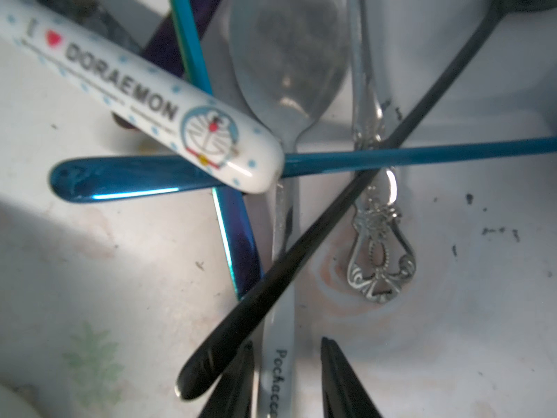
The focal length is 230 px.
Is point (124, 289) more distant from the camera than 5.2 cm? yes
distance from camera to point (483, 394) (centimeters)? From the look of it, point (483, 394) is 10.8 cm from the camera.
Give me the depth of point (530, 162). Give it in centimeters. The range from the camera to point (530, 162) is 9.1 cm.
